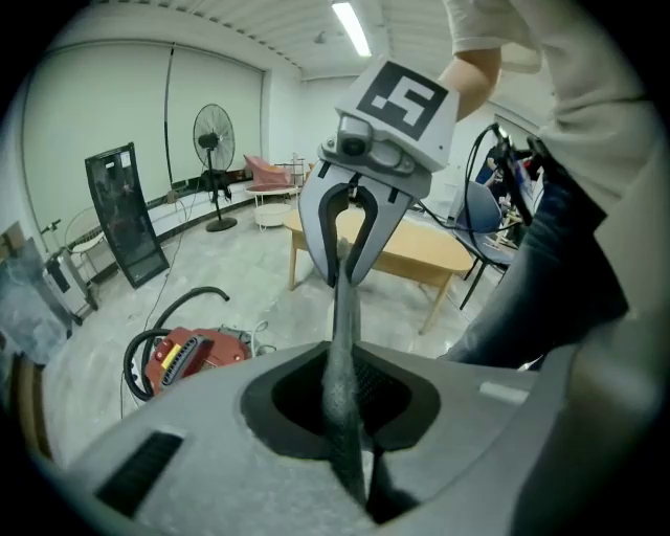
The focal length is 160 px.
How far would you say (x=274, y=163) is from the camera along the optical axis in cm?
282.8

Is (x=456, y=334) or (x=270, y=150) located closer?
(x=456, y=334)

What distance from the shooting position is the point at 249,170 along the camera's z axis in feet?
8.645

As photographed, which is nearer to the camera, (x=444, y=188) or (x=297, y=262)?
(x=297, y=262)

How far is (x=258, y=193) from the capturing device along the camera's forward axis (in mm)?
1441

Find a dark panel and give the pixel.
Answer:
(124, 215)

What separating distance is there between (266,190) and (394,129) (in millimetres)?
1877

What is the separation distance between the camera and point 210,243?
1424 millimetres

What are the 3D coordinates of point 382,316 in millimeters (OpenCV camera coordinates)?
(288, 327, 909)

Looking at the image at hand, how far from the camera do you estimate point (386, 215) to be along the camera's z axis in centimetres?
13.3

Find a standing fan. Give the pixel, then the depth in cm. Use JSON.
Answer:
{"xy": [216, 137], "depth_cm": 122.3}

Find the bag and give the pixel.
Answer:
(342,367)

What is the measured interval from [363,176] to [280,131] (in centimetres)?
377.0

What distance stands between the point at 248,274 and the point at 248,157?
2142mm

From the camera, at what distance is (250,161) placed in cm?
208.5

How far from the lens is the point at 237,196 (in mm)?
2310

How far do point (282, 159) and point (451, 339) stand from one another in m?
3.942

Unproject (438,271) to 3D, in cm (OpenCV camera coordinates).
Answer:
(45.6, 3.8, 62.7)

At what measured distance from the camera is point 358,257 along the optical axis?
0.143 m
